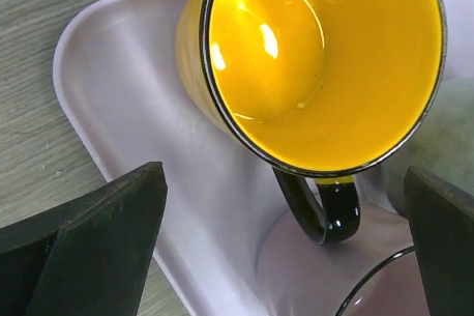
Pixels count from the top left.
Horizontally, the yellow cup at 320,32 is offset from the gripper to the right.
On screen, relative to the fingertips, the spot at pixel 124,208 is lower.
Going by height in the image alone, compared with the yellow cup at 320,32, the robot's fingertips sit lower.
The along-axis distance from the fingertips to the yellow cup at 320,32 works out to 8.5 cm.
